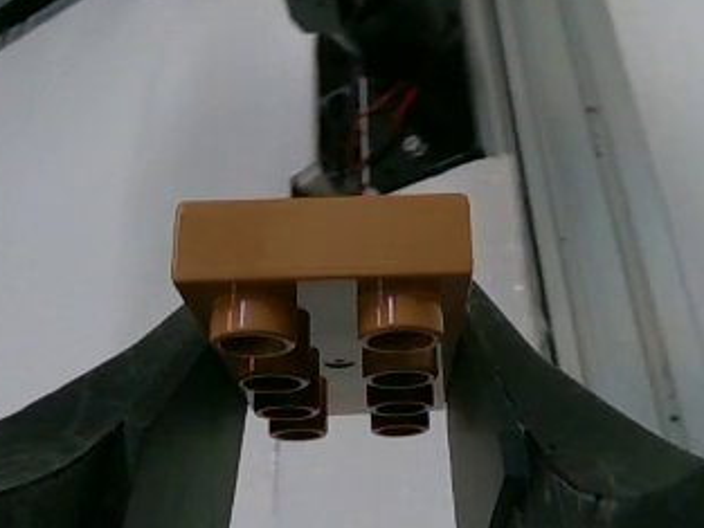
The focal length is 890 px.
Prompt: How far away does the spot at (619, 196) sit from the point where this was shot?
A: 419 millimeters
B: 878 millimeters
Response: A

Prompt: How far away does the spot at (253, 461) sit from the point where this was shot?
A: 469 millimeters
B: 321 millimeters
C: 685 millimeters
Response: A

Prompt: How far away does the spot at (484, 268) sit from the point where this was shot?
A: 1040 millimeters
B: 669 millimeters
C: 430 millimeters
D: 1617 millimeters
Response: C

Prompt: How far away does the spot at (495, 158) sit from the point where this was shot?
A: 232 millimeters
B: 911 millimeters
C: 459 millimeters
Response: C

Prompt: How far away does the spot at (73, 237) sit from the point where this was shot?
A: 669 millimeters
B: 312 millimeters
Response: A

Prompt: How far away does the spot at (226, 299) sit from the point where this was shot?
A: 60 millimeters
B: 96 millimeters
C: 37 millimeters
D: 155 millimeters
Response: B

